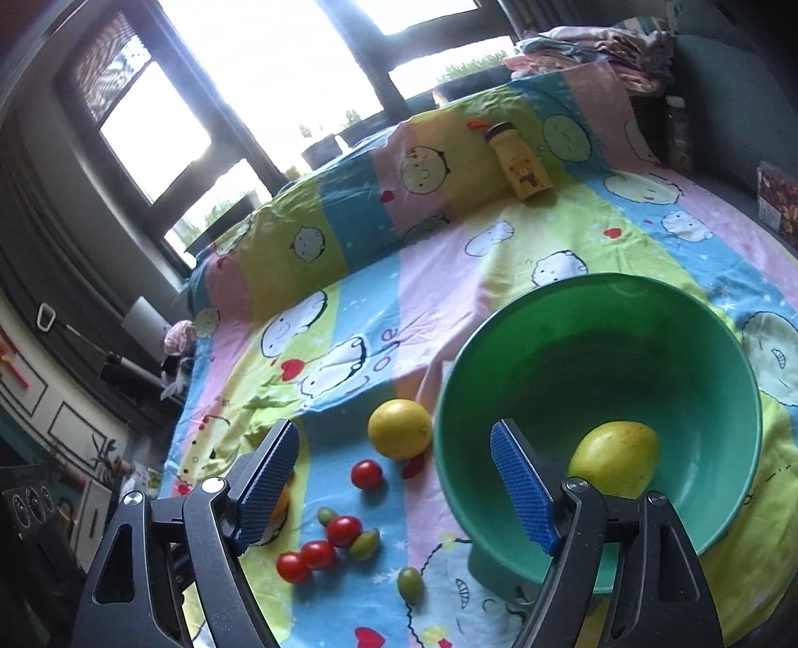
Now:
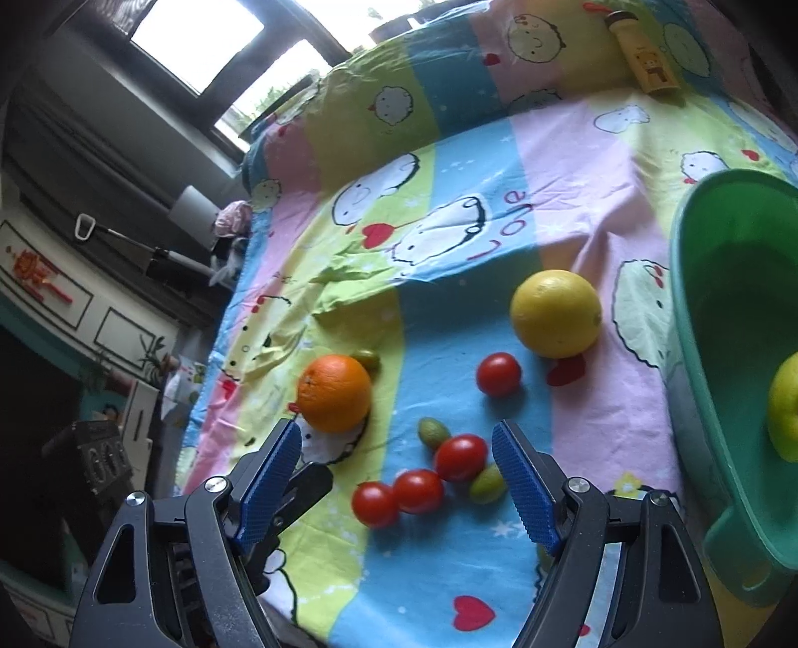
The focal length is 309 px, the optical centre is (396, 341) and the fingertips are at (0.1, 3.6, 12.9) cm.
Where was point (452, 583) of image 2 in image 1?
[351, 619]
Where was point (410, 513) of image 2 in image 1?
[314, 570]
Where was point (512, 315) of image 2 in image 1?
[368, 434]
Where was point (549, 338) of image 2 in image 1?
[389, 448]
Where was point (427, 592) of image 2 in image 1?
[336, 628]
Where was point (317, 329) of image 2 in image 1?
[248, 446]
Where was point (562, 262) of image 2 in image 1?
[410, 389]
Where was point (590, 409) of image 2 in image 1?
[426, 492]
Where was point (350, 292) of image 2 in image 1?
[270, 418]
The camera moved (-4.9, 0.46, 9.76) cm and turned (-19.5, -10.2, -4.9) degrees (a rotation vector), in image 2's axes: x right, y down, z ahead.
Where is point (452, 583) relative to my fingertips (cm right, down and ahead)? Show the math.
In image 1: (351, 619)
Lens distortion: too large to triangulate
Estimated depth: about 14.0 cm
Right of the camera: about 3.4 cm
Down from the camera: about 14.5 cm
Offset = (right, down, depth) - fingertips = (3.4, 14.5, 14.0) - (0.1, 3.6, 12.9) = (3.3, 10.9, 1.1) cm
Between the fingers? no
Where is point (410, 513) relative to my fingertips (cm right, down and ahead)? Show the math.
In image 1: (314, 570)
Lens distortion: too large to triangulate
Estimated depth: about 16.6 cm
Right of the camera: about 0.8 cm
Down from the camera: about 10.4 cm
Offset = (right, down, depth) - fingertips = (0.8, 10.4, 16.6) - (0.1, 3.6, 12.9) = (0.7, 6.8, 3.7) cm
Between the fingers? no
